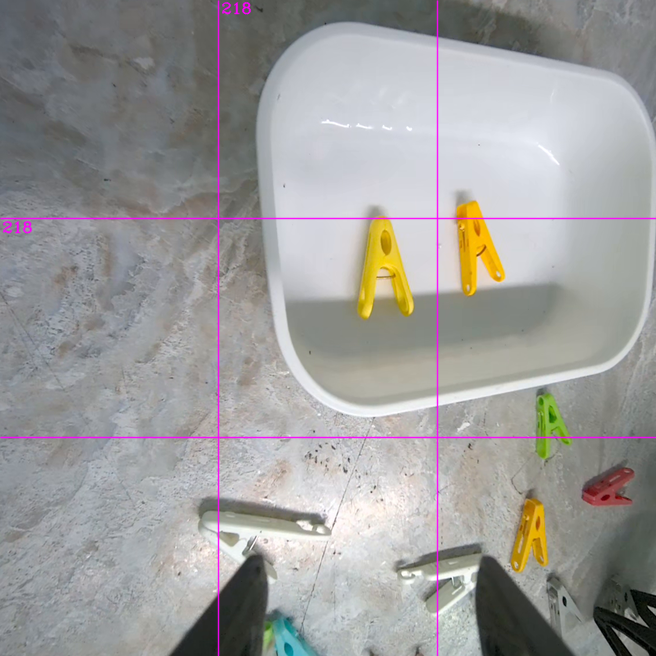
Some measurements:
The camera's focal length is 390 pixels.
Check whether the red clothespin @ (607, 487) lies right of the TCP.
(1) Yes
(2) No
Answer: (1)
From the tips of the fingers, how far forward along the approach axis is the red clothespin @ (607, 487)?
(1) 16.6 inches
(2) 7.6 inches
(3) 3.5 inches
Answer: (2)
